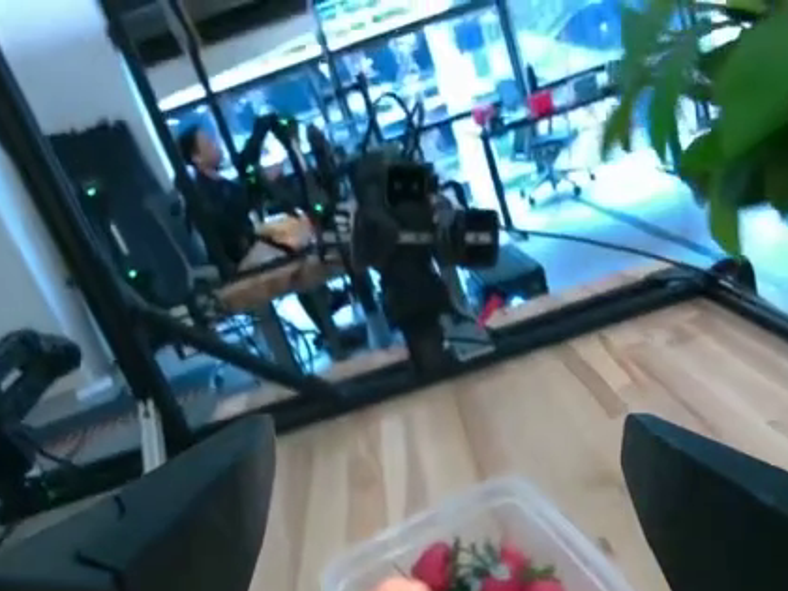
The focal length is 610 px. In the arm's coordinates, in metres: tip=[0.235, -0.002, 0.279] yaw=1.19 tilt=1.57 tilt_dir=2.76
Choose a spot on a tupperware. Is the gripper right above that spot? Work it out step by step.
Tupperware: pixel (481, 575)
Spot straight below the gripper: below the picture
Offset right in the picture ≈ -0.035 m
Offset up in the picture ≈ 0.230 m
Picture right, in the arm's axes = (cos(yaw), sin(yaw)) = (cos(1.19), sin(1.19)) = (0.372, 0.928)
Picture up, in the arm's axes = (-sin(yaw), cos(yaw)) = (-0.928, 0.372)
Move = offset right × picture right + offset up × picture up = -0.035 × (0.372, 0.928) + 0.230 × (-0.928, 0.372) = (-0.226, 0.053) m
Target = tip + move = (0.235, -0.002) + (-0.226, 0.053) = (0.009, 0.051) m
Distance to move = √((-0.226)² + 0.053²) = 0.232 m
Lined up (within 0.02 m)? 0.232 ≥ 0.02, so no
